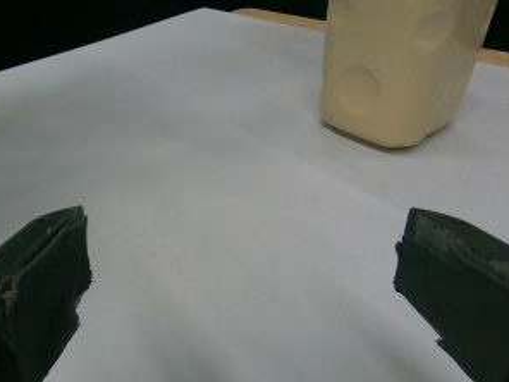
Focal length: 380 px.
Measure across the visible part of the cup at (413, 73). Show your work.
Real size ≈ 10.0 cm
Endpoints: (324, 73), (472, 73)
Size in pixels = 472 - 324 = 148 px
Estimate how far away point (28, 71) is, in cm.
49.8
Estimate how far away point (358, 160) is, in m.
0.264
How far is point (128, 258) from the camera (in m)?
0.218
